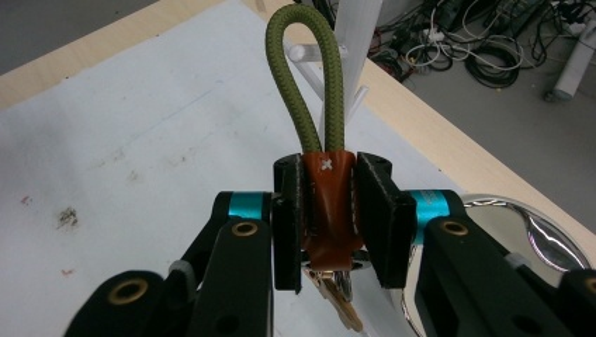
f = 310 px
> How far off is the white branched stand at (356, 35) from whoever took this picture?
approximately 5.9 inches
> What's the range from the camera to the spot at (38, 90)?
approximately 15.5 inches
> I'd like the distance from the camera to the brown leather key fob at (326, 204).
approximately 3.6 inches
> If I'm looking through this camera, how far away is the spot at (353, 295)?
approximately 10.8 inches
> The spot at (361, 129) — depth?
approximately 14.4 inches
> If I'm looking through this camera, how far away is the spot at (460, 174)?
approximately 14.0 inches
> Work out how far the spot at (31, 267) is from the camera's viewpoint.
approximately 11.3 inches
